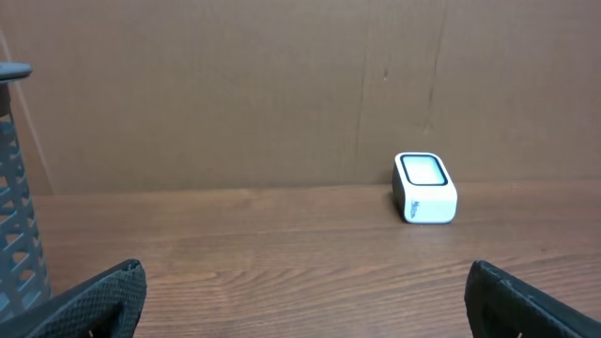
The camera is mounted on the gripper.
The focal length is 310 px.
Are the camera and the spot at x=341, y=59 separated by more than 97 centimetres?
No.
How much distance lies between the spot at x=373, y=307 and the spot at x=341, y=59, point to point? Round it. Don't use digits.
Forty-three centimetres.
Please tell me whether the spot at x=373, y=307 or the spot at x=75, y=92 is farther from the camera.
The spot at x=75, y=92.
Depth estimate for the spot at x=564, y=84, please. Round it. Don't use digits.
Sixty-two centimetres.
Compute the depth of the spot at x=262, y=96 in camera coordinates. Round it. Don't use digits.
Sixty centimetres.
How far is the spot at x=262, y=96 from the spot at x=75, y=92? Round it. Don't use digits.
Thirty-six centimetres.
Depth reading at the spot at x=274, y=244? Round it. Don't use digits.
Forty-eight centimetres.
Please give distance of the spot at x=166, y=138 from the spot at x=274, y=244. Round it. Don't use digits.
Thirty-three centimetres.
